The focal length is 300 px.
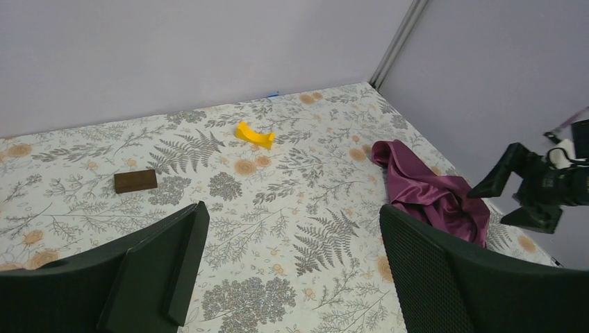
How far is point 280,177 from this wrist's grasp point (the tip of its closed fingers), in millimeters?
425

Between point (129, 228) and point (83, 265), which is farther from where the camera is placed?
point (129, 228)

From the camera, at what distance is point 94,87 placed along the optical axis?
19.11 inches

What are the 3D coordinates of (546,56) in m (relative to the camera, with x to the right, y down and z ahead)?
(0.512, -0.231, 0.602)

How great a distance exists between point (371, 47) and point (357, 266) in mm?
596

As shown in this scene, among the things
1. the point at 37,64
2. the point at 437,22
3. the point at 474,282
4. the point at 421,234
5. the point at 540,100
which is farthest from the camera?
the point at 437,22

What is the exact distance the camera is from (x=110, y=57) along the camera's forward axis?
0.464 meters

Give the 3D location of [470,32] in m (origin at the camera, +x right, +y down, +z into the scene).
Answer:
(0.413, -0.325, 0.698)

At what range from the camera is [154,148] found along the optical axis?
1.752 ft

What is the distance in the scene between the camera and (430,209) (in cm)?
58.4

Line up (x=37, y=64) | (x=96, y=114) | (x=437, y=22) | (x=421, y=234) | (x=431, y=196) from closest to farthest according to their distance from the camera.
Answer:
(x=421, y=234)
(x=37, y=64)
(x=96, y=114)
(x=431, y=196)
(x=437, y=22)

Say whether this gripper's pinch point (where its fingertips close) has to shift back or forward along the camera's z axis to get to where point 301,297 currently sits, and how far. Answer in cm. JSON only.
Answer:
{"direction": "forward", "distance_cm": 28.6}

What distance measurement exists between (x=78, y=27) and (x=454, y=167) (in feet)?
2.647

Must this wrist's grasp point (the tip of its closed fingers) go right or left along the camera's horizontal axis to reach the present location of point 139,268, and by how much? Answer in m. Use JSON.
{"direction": "left", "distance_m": 0.043}

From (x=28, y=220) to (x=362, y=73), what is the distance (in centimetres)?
81.7

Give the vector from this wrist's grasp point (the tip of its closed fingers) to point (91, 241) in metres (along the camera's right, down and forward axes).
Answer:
(-0.279, 0.080, 0.256)

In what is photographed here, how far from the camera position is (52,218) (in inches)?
16.22

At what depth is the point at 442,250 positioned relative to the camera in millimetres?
86

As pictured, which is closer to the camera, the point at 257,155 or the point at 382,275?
the point at 382,275

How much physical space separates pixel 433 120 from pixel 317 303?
0.626 metres

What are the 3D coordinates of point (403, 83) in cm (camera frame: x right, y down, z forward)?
(31.7, -25.5, 87.9)

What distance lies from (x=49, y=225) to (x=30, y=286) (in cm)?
46.1

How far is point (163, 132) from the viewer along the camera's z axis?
1.849 feet

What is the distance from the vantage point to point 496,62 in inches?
26.55

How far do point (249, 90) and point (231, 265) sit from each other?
15.82 inches

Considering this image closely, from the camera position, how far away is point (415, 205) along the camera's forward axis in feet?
2.008

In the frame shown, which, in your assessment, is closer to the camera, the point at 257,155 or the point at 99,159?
the point at 99,159
